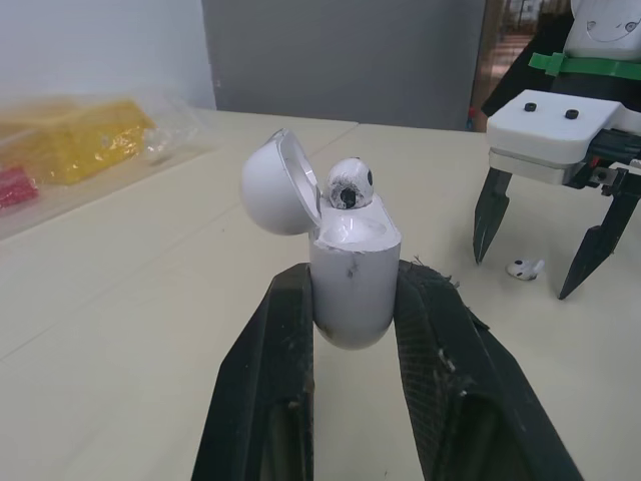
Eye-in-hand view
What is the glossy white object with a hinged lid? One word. Case
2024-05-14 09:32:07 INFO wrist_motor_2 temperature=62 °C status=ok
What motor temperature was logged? 62 °C
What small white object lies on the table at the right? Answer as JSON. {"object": "earbud"}
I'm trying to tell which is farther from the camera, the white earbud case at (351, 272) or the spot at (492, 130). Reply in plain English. The spot at (492, 130) lies farther out.
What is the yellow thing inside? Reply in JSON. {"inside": "clear plastic bag"}
